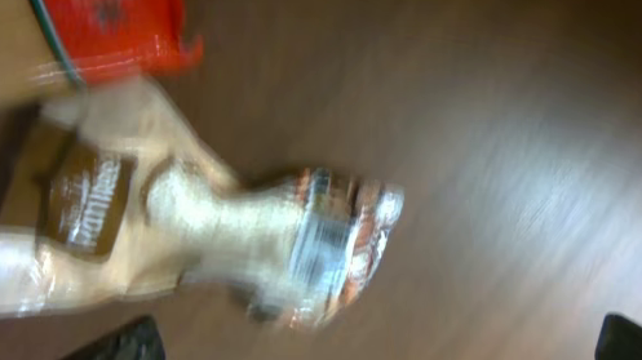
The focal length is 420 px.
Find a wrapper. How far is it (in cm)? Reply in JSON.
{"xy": [132, 218], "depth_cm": 23.4}
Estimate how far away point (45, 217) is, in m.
0.226
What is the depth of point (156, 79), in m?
0.247
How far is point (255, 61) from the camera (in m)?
0.261
